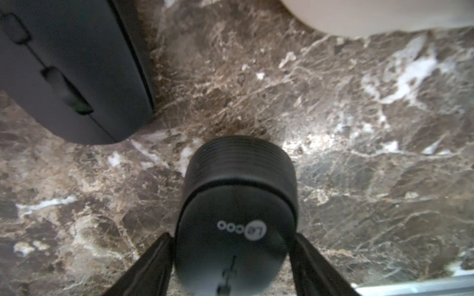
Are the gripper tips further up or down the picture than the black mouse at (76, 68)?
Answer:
Down.
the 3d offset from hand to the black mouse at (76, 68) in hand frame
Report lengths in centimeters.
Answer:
5.4 centimetres left, then 8.5 centimetres up, then 0.1 centimetres forward.
